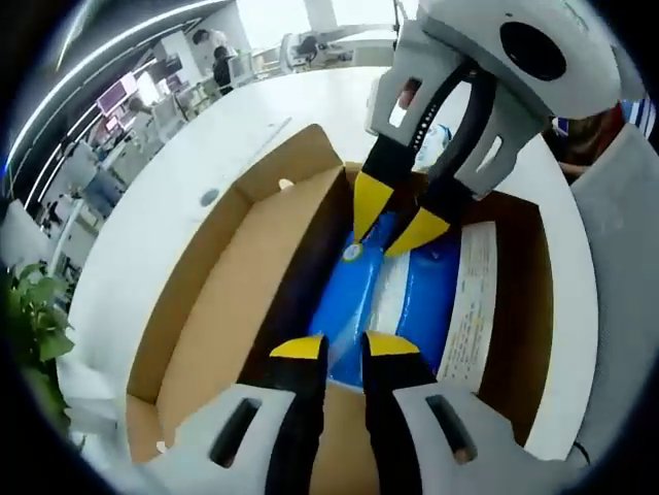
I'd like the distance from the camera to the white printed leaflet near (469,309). It's 11.0cm away.
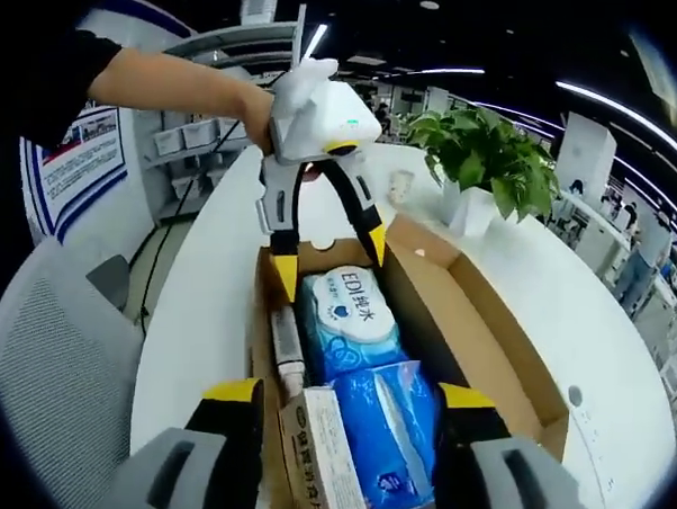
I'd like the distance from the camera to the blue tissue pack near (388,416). It's 14.8cm away.
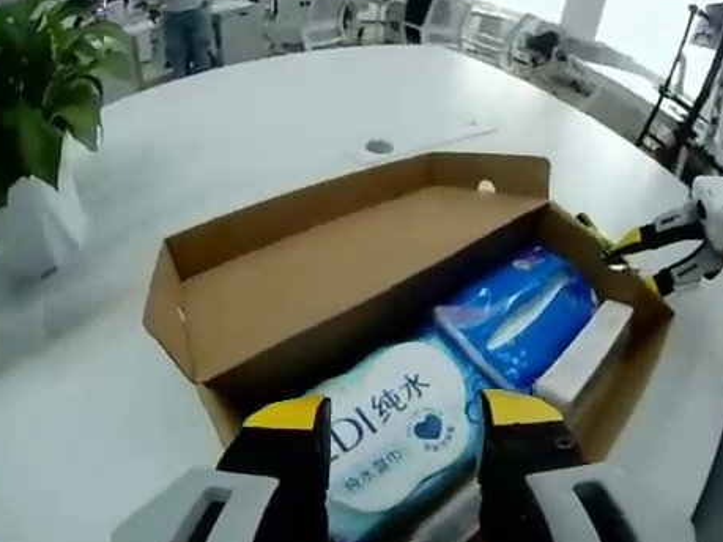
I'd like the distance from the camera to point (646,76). It's 249.2cm away.
